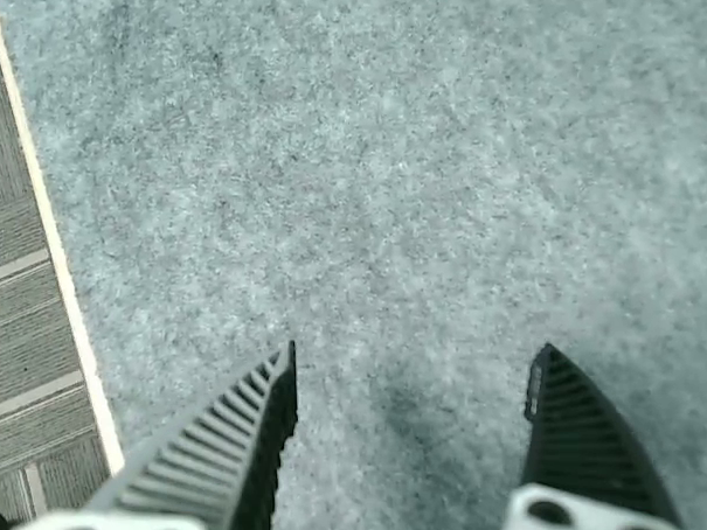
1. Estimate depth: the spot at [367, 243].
171 mm
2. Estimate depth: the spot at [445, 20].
183 mm
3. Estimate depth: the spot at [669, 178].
163 mm
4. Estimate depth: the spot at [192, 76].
191 mm
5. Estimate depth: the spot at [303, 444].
165 mm
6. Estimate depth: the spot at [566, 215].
165 mm
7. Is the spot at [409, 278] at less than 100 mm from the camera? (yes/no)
no
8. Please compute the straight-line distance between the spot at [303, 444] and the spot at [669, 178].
140 mm
